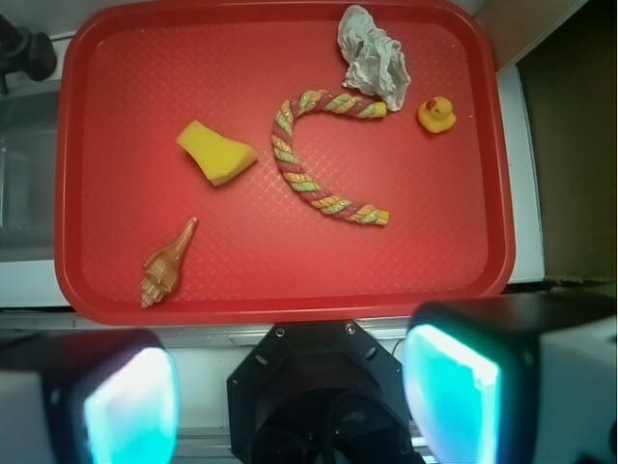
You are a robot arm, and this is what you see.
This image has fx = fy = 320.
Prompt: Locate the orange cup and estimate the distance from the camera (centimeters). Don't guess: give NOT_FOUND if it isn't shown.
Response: NOT_FOUND

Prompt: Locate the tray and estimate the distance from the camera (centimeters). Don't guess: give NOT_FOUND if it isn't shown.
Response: (125, 117), 29.2 cm

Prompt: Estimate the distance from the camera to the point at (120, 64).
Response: 29.5 cm

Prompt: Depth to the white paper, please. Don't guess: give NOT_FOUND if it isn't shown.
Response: 26.7 cm

